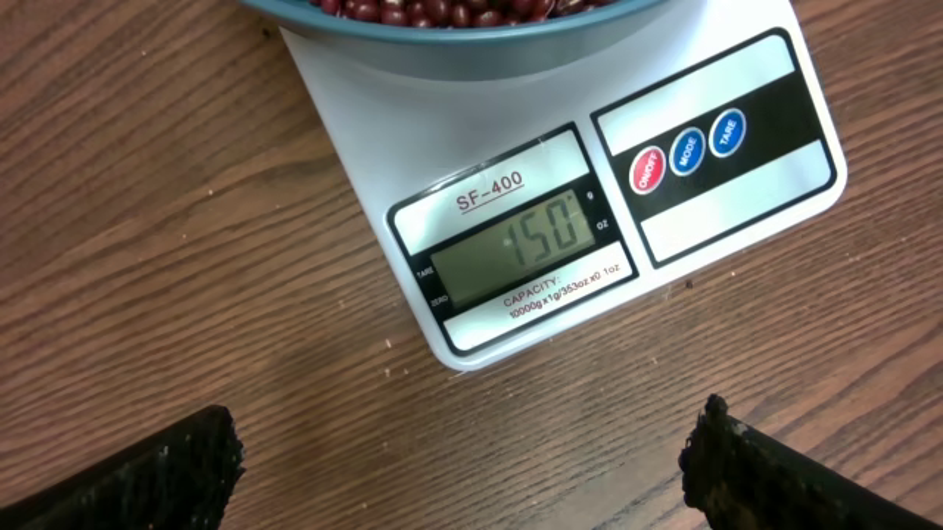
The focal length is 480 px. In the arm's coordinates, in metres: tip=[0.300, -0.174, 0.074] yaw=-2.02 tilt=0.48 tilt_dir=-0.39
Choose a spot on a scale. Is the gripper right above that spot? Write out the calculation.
Scale: at (565, 183)
Spot straight below the gripper: (477, 369)
Gap right in the image ≈ 0.029 m
Gap up in the image ≈ 0.063 m
Image right, in the arm's axes = (cos(yaw), sin(yaw)) = (cos(-2.02), sin(-2.02)) = (-0.434, -0.901)
Image up, in the arm's axes = (-sin(yaw), cos(yaw)) = (0.901, -0.434)
Move = gap right · image right + gap up · image up = 0.029 · (-0.434, -0.901) + 0.063 · (0.901, -0.434) = (0.044, -0.053) m
Target = tip + move = (0.300, -0.174) + (0.044, -0.053) = (0.344, -0.227) m
Distance to move = √(0.044² + (-0.053)²) = 0.069 m
Lined up (within 0.02 m)? 0.069 ≥ 0.02, so no
